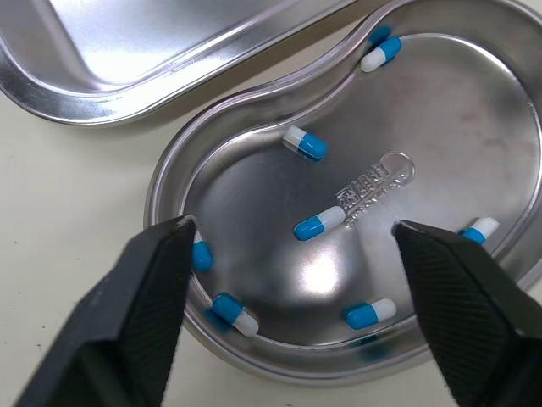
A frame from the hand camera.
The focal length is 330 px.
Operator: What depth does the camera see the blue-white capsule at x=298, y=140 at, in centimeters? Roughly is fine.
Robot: 14 cm
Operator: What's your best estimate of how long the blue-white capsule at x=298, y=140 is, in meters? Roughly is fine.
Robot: 0.02 m
